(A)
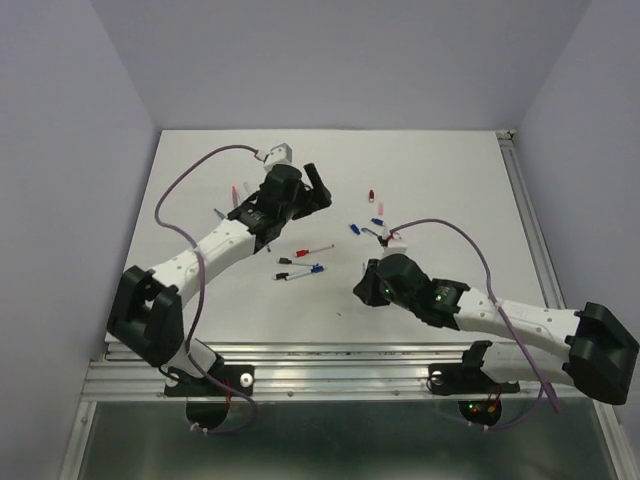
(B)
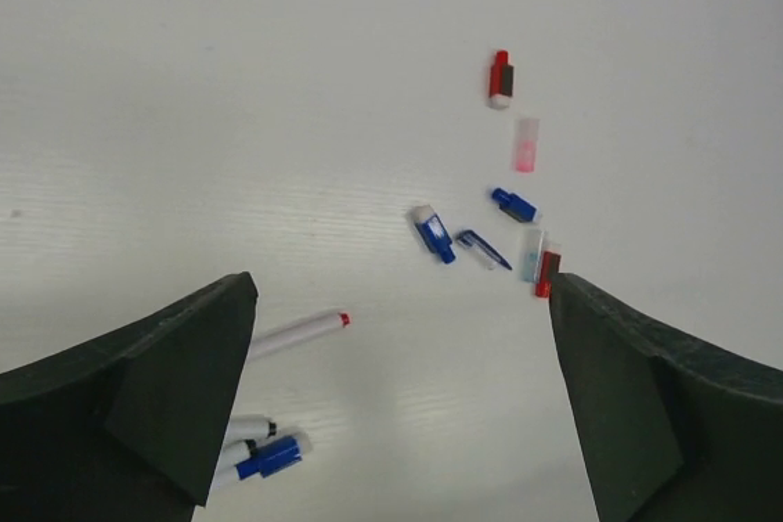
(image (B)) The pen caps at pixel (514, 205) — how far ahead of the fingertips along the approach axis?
166 mm
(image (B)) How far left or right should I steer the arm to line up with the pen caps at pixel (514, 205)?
Right: 70 mm
